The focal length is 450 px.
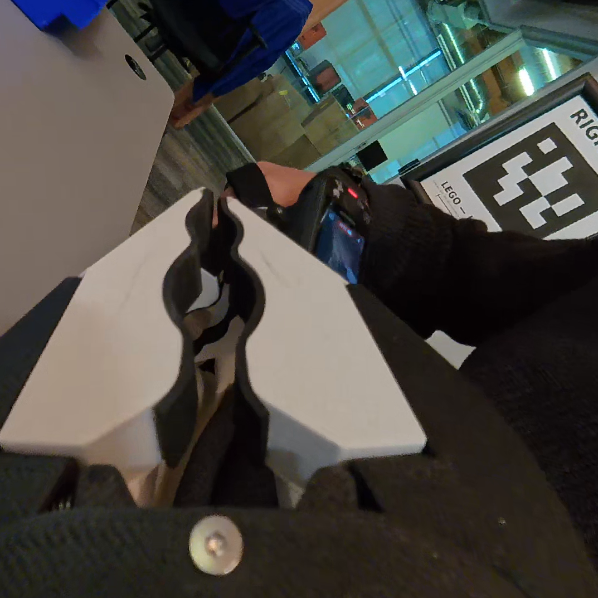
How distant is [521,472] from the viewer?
0.235 ft

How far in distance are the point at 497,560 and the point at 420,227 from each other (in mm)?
384

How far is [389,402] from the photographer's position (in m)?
0.08

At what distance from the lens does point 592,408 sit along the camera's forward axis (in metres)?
0.23

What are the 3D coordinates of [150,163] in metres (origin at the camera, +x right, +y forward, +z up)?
(-0.135, 0.369, 0.122)

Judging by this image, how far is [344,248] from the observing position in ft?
0.75

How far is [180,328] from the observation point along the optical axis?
82 millimetres

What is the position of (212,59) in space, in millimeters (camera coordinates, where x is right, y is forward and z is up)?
(-443, 2059, 1205)

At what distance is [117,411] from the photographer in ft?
0.22

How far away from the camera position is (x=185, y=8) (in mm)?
2128

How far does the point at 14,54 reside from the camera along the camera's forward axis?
9.98 inches

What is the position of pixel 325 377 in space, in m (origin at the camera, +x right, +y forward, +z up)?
(0.003, 0.079, -0.012)

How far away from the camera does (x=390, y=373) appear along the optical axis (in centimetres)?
8.1
